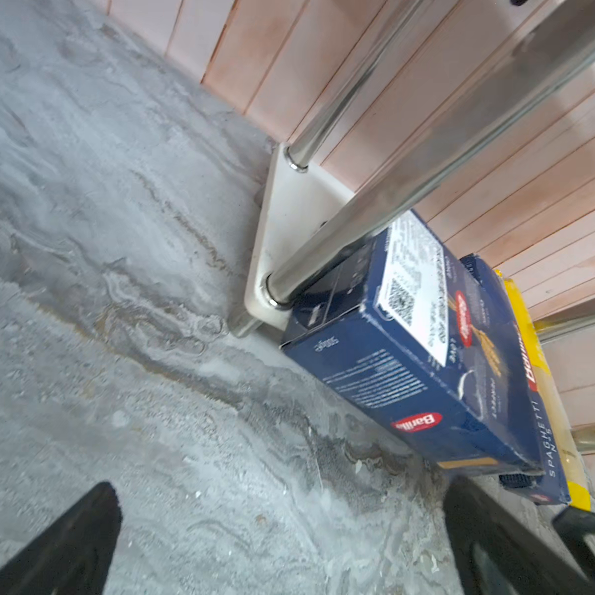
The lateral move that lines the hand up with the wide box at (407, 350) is 70 mm right.
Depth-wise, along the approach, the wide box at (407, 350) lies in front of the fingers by 93 mm.
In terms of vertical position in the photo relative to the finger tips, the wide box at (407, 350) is further up.
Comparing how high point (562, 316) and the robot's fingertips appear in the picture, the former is higher.
